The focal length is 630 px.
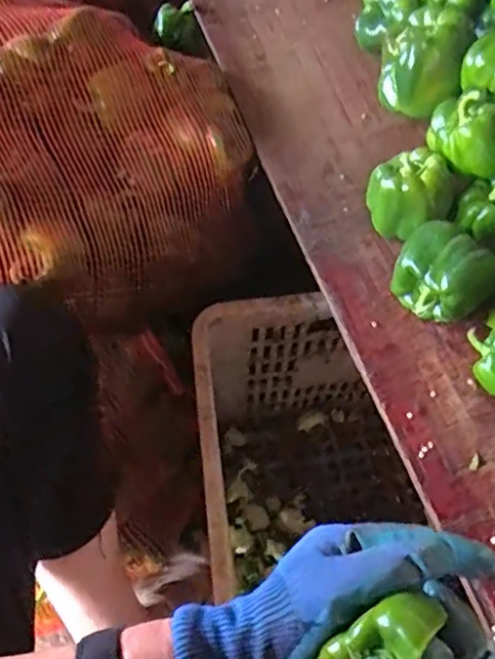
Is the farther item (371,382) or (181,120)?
(181,120)

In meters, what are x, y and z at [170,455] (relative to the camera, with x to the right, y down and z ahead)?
(-0.087, 0.142, 0.704)

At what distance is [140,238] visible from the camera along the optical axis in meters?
0.67

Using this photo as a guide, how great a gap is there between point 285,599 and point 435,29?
59.6 centimetres

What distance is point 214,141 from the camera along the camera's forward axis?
27.30 inches

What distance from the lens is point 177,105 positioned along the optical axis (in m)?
0.69

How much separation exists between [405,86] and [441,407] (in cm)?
35.1

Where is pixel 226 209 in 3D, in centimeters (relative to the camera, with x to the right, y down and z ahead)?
(-2.3, -13.4, 71.2)

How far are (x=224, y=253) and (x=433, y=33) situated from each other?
313 millimetres

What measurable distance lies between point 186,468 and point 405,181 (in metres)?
0.39

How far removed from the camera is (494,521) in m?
0.48

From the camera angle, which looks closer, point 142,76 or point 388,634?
point 388,634

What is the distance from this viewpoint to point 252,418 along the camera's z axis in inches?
34.87

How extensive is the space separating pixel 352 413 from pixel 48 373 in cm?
47.6

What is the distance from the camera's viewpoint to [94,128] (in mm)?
667

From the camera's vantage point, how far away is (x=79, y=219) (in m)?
0.62

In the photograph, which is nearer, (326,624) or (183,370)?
(326,624)

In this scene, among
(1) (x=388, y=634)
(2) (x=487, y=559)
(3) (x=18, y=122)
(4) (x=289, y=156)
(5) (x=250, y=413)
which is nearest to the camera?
(1) (x=388, y=634)

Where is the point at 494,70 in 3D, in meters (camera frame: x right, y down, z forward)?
(0.241, -0.251, 0.627)

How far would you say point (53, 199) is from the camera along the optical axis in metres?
0.62

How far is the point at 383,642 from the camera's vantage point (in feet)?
0.97

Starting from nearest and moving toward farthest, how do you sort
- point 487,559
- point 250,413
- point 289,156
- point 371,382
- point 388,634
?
point 388,634 → point 487,559 → point 371,382 → point 289,156 → point 250,413

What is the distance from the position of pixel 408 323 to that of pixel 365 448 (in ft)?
1.05
